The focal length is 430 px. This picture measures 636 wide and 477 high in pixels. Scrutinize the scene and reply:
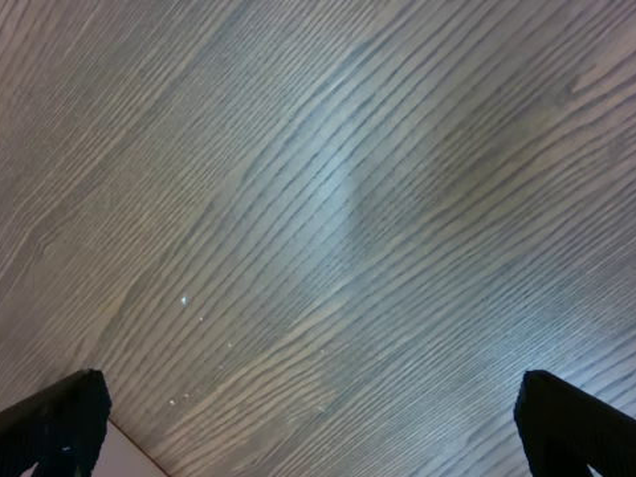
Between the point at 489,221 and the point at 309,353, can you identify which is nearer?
the point at 489,221

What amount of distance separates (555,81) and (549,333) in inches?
7.11

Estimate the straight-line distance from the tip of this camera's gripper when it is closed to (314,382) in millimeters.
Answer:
287

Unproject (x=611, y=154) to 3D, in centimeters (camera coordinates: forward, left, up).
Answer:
(29.3, -19.8, 5.7)

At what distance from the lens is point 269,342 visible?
1.204ft

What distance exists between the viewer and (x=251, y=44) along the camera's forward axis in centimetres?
31.7

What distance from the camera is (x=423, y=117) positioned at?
0.31 meters

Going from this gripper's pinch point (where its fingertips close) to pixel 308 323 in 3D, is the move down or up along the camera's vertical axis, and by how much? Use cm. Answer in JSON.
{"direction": "down", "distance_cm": 3.6}

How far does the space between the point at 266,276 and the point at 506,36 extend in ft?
0.81

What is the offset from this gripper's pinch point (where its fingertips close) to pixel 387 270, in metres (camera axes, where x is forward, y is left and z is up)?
(0.242, -0.057, 0.009)

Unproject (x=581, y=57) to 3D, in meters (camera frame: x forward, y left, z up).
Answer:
(0.284, -0.173, 0.119)

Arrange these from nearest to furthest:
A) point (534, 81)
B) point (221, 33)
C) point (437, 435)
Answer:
point (534, 81), point (221, 33), point (437, 435)

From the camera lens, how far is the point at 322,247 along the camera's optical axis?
34.1 cm

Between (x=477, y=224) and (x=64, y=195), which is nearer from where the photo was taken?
(x=477, y=224)

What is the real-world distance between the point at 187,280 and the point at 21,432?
1.008ft

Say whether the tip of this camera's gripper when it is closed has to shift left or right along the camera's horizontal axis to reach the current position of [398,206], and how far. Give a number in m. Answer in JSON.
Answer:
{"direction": "right", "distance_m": 0.063}

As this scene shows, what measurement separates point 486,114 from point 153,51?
256mm

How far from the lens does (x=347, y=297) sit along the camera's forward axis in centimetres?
34.7

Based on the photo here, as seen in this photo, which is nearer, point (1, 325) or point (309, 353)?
point (309, 353)

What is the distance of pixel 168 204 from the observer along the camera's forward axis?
35.6 cm

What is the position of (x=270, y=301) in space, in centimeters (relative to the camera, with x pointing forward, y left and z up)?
(35.9, 3.9, -5.2)

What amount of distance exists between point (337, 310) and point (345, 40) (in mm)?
205

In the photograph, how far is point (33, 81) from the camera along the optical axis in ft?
1.16

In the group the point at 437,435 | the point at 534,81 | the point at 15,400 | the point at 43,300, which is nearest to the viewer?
the point at 534,81

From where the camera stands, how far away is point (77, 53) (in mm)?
341

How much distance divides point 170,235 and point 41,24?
20.1cm

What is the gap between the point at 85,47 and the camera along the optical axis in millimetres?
339
